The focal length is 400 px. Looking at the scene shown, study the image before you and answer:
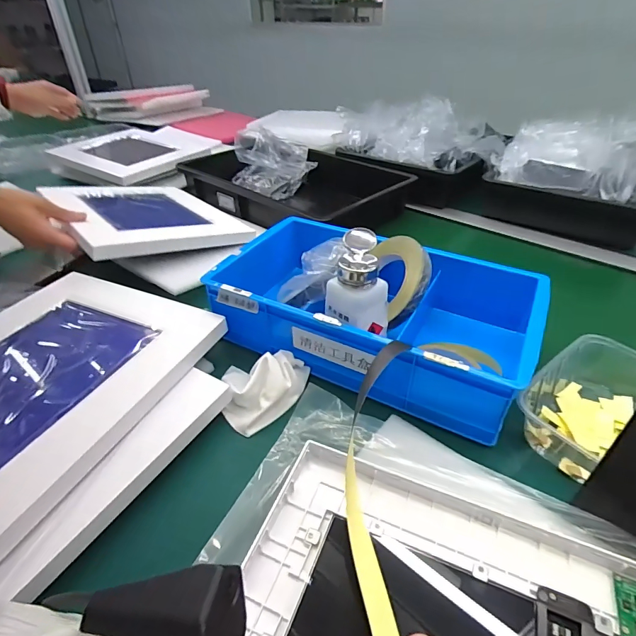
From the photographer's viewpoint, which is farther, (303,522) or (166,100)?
(166,100)

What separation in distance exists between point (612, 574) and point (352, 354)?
0.837 ft

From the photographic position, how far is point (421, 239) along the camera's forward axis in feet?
2.777

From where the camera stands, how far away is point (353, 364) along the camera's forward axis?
16.12 inches

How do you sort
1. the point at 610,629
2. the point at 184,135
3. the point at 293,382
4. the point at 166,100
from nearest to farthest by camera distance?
the point at 610,629, the point at 293,382, the point at 184,135, the point at 166,100

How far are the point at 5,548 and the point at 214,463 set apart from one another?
0.167 meters

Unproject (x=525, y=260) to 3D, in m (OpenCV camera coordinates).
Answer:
(0.441, -0.123, 0.845)

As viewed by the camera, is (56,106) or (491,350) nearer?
(491,350)

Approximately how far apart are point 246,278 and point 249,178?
0.479 m

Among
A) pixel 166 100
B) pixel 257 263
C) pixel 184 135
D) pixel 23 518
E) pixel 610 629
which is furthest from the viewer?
pixel 166 100

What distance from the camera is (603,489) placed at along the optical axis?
0.291m

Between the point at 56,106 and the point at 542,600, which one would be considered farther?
the point at 56,106

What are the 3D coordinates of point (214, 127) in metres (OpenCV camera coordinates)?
(-0.340, -0.628, 1.312)

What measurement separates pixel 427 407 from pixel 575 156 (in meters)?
0.643

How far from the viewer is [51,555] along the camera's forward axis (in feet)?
0.907

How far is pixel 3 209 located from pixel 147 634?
1.864 ft

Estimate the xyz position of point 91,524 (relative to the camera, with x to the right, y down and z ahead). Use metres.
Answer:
(-0.169, 0.153, 0.295)

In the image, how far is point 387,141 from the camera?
0.834m

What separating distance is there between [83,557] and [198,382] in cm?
17.3

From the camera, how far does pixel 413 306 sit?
0.439 m

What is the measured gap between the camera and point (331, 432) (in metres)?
0.369

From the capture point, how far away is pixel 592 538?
0.976ft

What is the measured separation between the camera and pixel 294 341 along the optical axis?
43.2 cm
